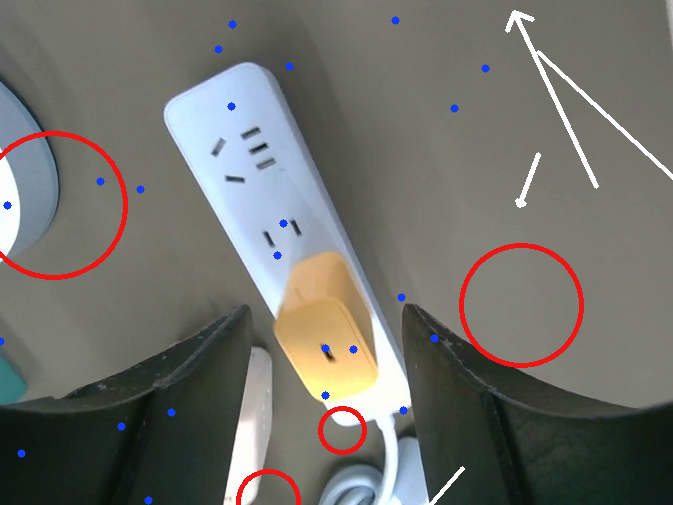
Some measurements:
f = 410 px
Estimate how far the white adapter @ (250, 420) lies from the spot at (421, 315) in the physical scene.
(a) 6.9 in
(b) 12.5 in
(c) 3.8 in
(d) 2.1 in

(c) 3.8 in

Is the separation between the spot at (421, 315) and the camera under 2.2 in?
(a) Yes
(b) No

(b) No

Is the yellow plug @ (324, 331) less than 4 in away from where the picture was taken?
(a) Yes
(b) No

(b) No

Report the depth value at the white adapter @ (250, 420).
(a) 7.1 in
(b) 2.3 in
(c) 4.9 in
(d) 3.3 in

(a) 7.1 in

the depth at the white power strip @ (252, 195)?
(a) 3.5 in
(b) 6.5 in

(b) 6.5 in

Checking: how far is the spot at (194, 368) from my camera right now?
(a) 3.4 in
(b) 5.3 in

(a) 3.4 in

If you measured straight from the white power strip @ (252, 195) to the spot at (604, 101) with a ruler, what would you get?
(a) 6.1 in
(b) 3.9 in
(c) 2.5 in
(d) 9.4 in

(a) 6.1 in

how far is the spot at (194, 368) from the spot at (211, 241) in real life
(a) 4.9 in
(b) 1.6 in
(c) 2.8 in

(a) 4.9 in

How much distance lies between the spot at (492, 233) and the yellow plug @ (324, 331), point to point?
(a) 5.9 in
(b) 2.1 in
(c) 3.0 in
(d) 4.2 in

(d) 4.2 in

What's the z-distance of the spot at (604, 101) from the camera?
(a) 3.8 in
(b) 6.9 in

(b) 6.9 in

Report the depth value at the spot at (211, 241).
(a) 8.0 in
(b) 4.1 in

(a) 8.0 in

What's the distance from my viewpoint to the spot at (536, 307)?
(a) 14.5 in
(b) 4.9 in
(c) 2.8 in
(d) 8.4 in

(d) 8.4 in

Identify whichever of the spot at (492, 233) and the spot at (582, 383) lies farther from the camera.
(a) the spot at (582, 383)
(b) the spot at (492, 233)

(a) the spot at (582, 383)

